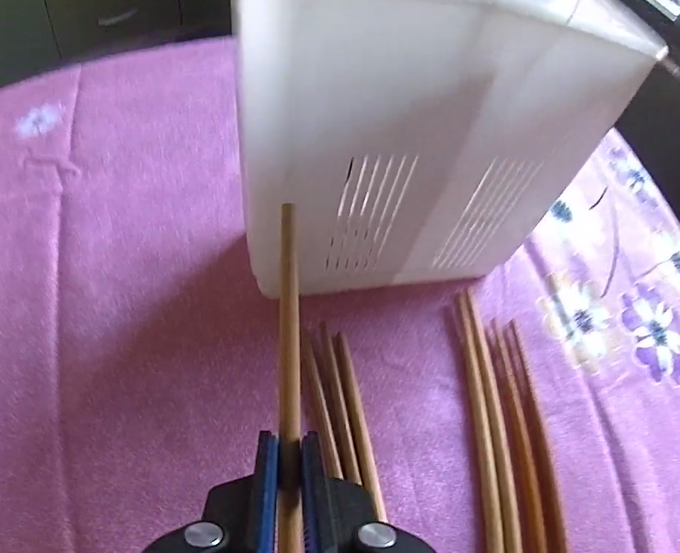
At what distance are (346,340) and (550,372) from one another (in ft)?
0.37

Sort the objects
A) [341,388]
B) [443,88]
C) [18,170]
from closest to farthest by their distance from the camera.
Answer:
1. [443,88]
2. [341,388]
3. [18,170]

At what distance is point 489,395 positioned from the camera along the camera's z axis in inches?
8.23

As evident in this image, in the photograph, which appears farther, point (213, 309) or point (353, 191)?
point (213, 309)

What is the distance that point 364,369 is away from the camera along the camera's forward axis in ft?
0.69

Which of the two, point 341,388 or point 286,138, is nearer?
point 286,138

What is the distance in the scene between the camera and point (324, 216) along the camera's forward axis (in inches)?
6.66

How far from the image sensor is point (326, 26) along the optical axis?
0.321ft

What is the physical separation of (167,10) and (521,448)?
70.56 inches

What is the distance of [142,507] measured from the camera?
16.0cm

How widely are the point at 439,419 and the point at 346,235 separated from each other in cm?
9.5

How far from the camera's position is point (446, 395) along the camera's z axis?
0.21 m

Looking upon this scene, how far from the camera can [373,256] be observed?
20.0 cm

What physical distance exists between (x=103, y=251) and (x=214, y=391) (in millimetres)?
101

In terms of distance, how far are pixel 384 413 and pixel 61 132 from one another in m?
0.28

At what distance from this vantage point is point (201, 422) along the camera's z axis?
0.603ft

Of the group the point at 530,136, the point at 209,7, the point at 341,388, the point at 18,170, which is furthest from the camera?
the point at 209,7

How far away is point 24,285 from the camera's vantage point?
0.20 m

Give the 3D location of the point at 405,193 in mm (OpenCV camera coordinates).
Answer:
(24, -30, 165)

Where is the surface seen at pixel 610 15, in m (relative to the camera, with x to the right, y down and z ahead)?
(0.109, -0.106, 0.136)

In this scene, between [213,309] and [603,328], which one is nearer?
[213,309]

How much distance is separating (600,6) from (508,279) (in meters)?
0.16

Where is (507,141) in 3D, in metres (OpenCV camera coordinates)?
(0.059, -0.047, 0.147)
